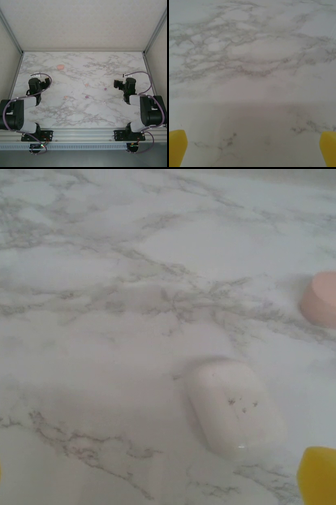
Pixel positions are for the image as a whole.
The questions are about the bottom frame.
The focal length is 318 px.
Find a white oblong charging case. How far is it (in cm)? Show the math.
Location: (236, 408)
Opposite edges: (214, 361), (252, 450)
Size in pixels = sqrt((252 - 214)^2 + (450 - 361)^2) = 97 px
Real size ≈ 5.7 cm
Depth = focal length * real size / size in pixels = 318 * 5.7 / 97 = 18.7 cm
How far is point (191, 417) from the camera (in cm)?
19.0
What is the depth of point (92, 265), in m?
0.260
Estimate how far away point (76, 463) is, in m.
0.170
